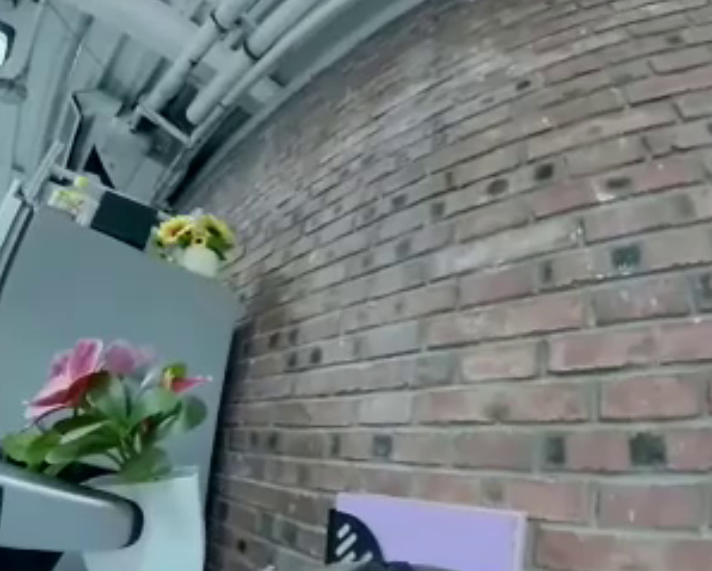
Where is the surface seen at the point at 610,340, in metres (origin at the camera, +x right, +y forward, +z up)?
(0.302, 0.370, -0.051)

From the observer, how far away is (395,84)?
98.3 cm

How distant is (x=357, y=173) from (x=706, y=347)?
78.4 centimetres

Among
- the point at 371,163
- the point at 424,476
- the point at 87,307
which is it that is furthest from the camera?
the point at 371,163

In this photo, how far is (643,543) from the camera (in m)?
0.24

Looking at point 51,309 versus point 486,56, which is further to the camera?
point 486,56

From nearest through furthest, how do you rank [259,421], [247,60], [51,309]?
1. [51,309]
2. [259,421]
3. [247,60]

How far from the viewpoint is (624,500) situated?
0.912 feet

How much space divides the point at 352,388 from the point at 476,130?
0.54m

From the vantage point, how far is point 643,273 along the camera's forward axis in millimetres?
376

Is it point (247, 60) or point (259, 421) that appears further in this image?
point (247, 60)

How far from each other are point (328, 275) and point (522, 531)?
2.026 ft

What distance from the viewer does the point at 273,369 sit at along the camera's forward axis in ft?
2.63

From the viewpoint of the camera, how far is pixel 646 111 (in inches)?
18.21

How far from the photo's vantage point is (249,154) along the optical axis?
1592 millimetres

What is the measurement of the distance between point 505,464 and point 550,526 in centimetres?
9.4

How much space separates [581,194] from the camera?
0.48m

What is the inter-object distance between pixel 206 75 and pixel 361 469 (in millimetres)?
1703

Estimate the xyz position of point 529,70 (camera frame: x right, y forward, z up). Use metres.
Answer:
(0.329, 0.667, 0.447)

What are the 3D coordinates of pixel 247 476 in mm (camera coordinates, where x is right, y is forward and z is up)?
(-253, 718, -414)

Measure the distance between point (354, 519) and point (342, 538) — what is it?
0.109ft

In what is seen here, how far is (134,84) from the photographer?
1.92m
